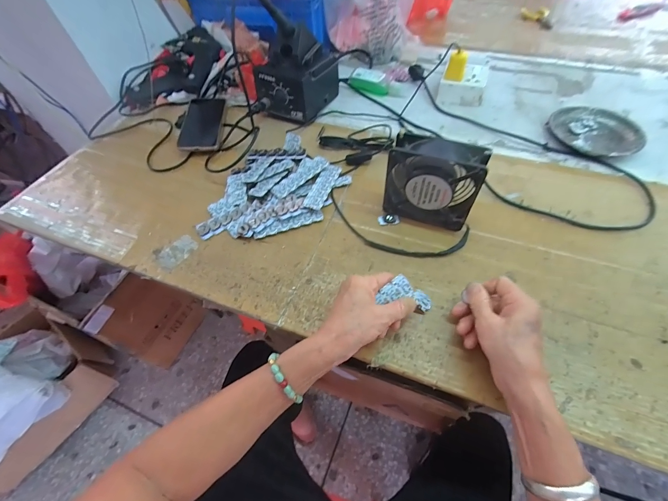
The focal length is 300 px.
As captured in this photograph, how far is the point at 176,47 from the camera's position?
2.330 feet

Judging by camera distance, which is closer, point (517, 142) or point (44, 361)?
point (517, 142)

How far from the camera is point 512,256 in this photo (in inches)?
16.31

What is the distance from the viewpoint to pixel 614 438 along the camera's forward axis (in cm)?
29.9

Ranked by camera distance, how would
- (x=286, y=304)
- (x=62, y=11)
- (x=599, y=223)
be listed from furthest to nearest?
1. (x=62, y=11)
2. (x=599, y=223)
3. (x=286, y=304)

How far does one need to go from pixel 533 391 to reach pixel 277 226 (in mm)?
363

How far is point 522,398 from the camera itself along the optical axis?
0.908 feet

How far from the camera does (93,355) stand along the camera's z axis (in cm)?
106.4

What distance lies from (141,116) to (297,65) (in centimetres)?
37.1

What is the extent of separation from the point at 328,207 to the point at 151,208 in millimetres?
294

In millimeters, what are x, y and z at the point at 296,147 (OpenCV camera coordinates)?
(-67, -187, 548)

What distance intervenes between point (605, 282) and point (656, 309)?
0.06 m

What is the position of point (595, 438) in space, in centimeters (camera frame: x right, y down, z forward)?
(25.9, 18.7, 30.0)

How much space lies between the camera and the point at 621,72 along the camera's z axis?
0.66 metres

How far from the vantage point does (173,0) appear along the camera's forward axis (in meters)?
0.66

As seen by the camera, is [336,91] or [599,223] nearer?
[599,223]

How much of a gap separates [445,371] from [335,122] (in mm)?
498

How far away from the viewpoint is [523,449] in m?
0.28

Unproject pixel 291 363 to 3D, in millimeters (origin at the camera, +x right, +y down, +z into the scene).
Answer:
(-43, 113, 303)

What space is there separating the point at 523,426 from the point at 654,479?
1.10 meters

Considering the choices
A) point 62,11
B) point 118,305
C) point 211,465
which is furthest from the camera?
point 118,305

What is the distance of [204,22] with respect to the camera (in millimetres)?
676

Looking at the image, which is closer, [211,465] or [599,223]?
[211,465]
